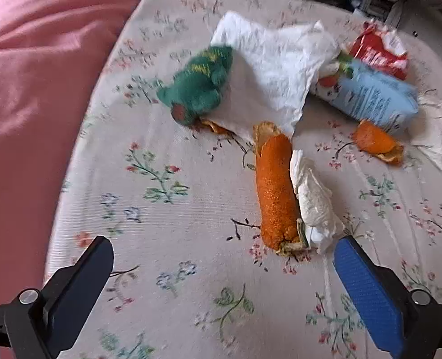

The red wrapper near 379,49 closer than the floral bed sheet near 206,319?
nope
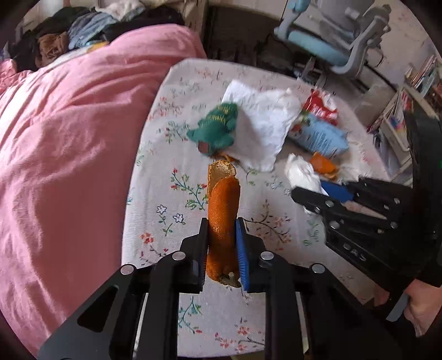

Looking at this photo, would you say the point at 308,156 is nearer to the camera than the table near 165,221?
nope
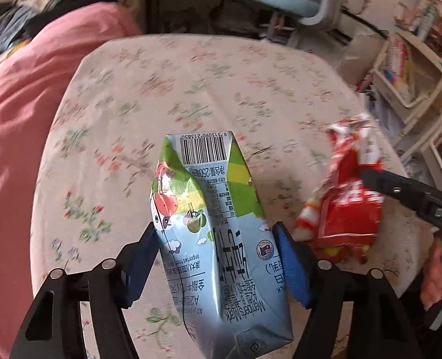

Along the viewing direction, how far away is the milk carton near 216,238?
roughly 8.3 cm
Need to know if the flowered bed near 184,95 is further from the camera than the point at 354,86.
nope
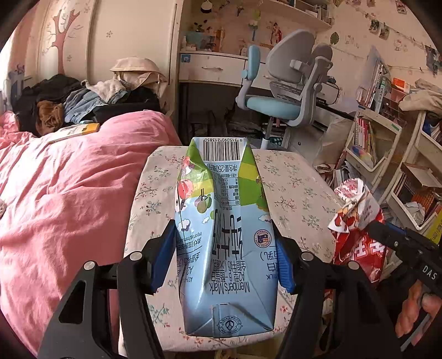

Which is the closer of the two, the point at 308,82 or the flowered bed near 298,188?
the flowered bed near 298,188
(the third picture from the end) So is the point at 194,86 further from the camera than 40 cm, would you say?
nope
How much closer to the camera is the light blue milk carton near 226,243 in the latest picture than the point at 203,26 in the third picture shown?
86.8 cm
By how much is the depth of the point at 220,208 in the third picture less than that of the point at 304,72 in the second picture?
60.9 cm
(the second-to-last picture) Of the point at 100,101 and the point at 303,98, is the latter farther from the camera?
yep
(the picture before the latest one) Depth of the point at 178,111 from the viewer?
roughly 19.2 cm
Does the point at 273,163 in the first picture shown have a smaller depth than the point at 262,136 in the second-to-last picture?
yep
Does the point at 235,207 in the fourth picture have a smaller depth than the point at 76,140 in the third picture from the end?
yep
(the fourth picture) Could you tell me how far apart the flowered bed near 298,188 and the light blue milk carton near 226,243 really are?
roughly 38.2 cm
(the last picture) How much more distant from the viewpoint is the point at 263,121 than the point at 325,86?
roughly 54.8 cm
